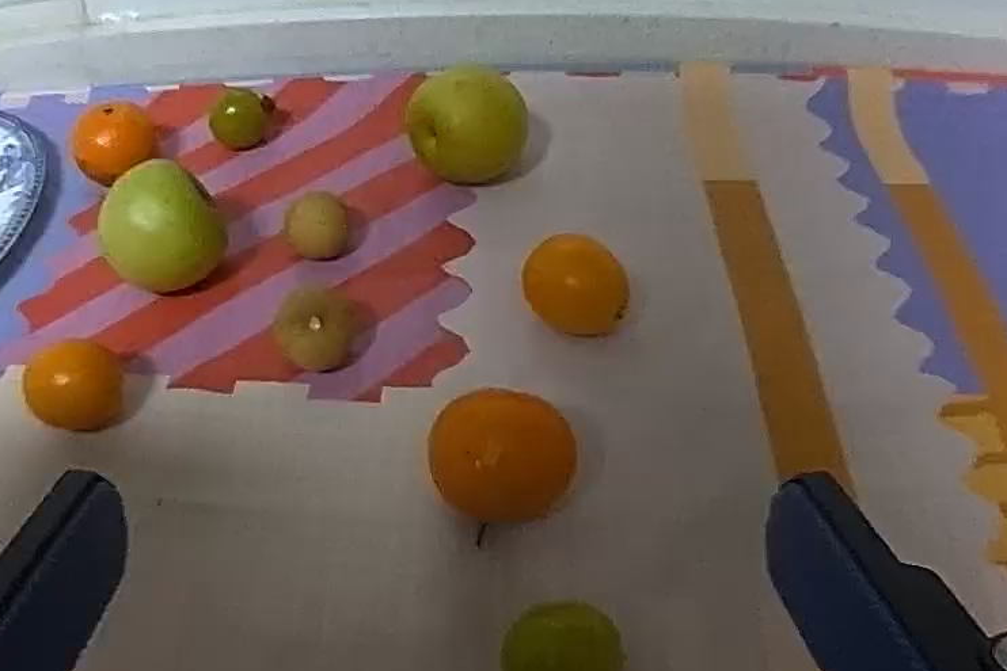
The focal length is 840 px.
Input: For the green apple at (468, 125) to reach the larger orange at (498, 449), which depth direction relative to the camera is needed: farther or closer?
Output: closer
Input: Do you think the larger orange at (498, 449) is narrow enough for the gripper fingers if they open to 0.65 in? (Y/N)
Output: N
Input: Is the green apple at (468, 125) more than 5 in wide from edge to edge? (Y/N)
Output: N
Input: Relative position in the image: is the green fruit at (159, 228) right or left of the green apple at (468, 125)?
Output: left
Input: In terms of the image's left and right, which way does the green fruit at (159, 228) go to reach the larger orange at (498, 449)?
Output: right
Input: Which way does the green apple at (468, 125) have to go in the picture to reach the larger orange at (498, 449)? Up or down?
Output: down
